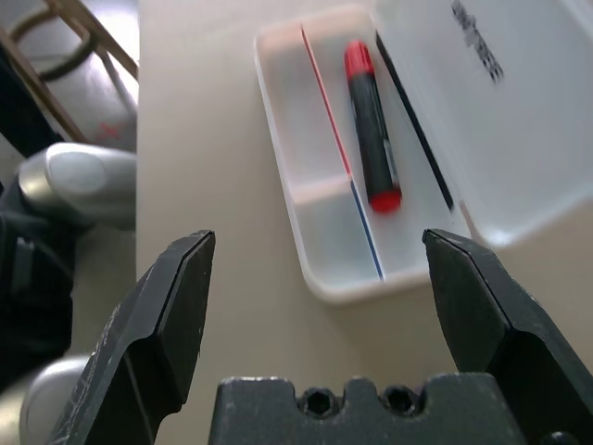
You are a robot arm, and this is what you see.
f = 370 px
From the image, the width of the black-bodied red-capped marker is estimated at 1.7 cm.
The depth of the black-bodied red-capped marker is 20.1 cm.
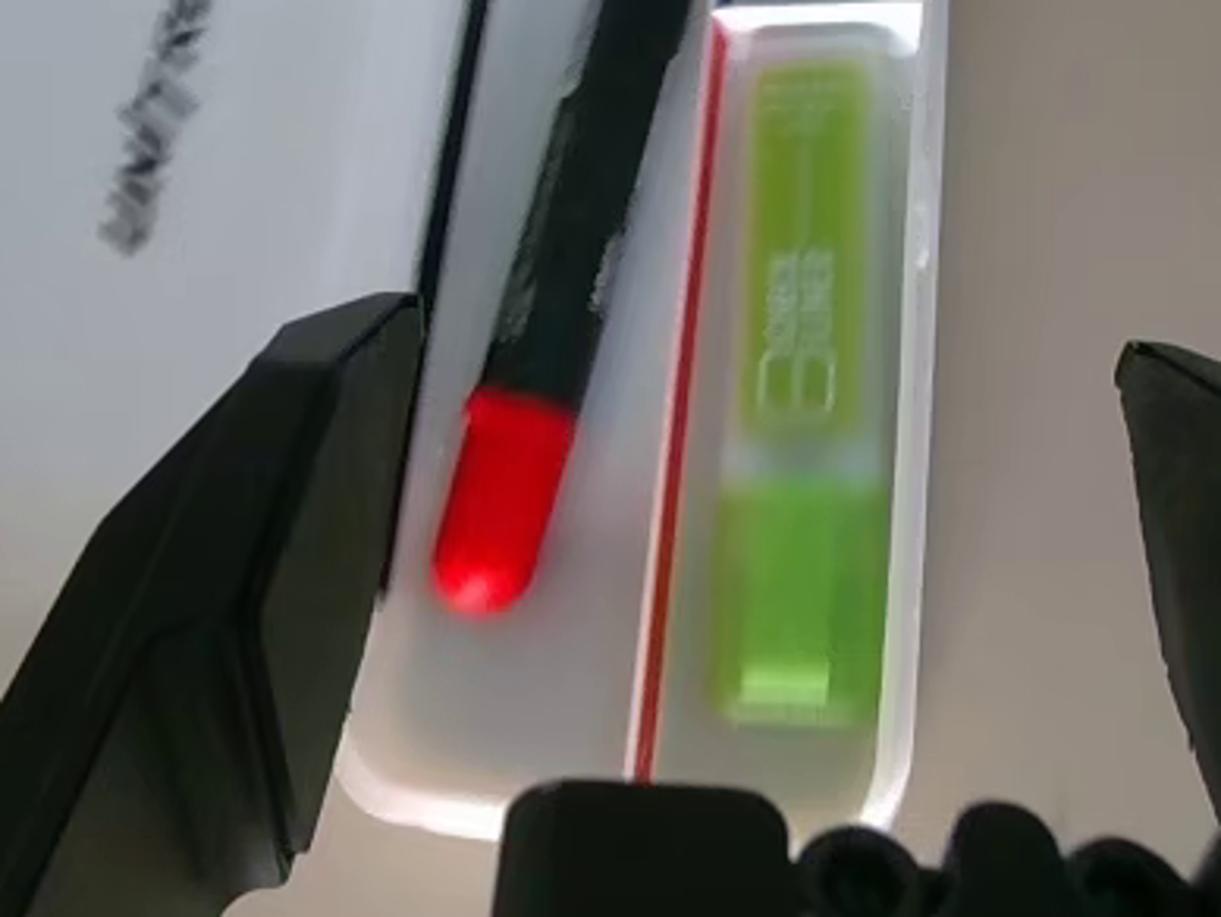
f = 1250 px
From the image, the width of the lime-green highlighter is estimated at 2.4 cm.
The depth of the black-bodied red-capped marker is 20.0 cm.
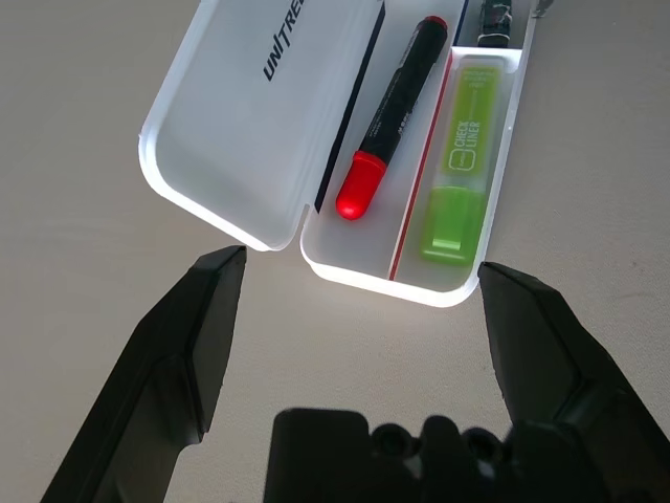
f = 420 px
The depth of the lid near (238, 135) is 17.6 cm.
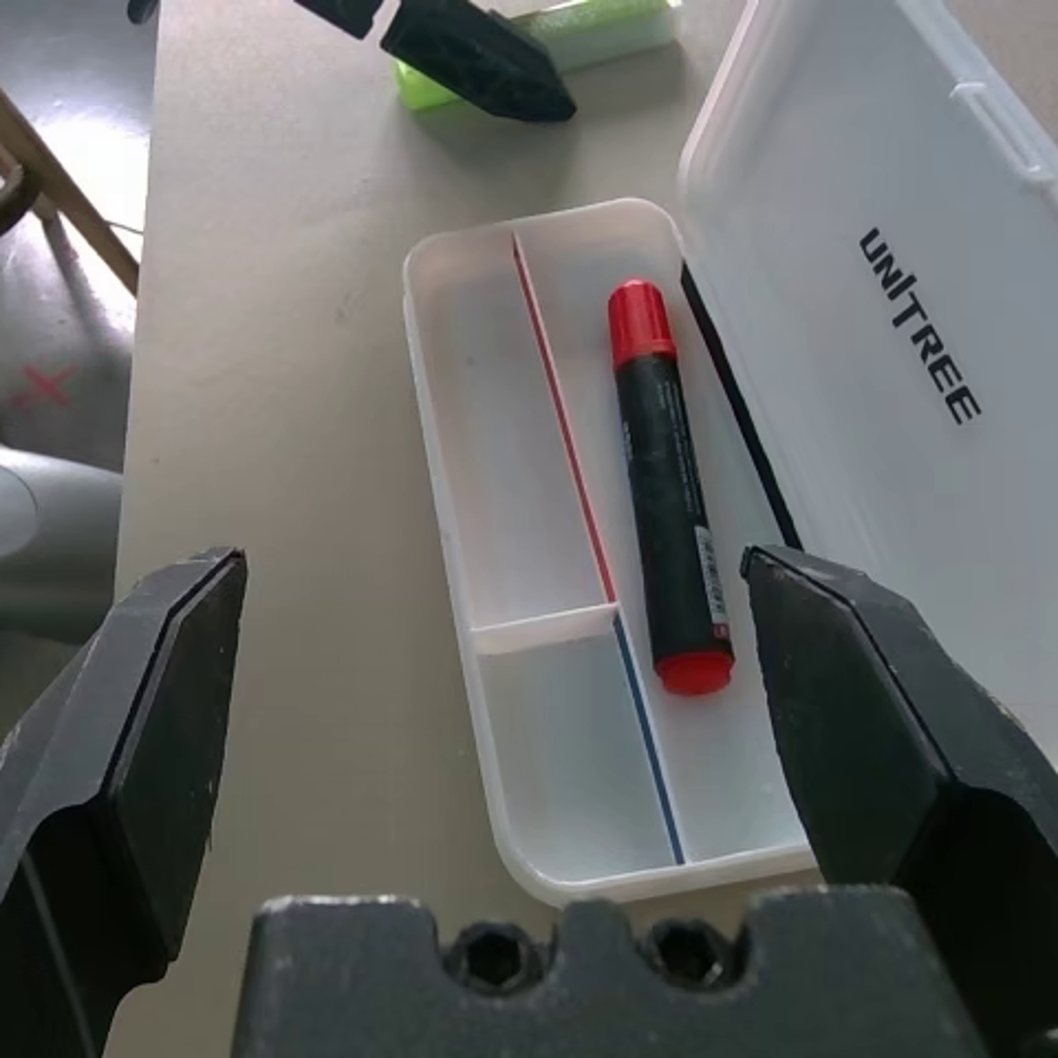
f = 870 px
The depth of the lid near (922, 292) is 17.3 cm.
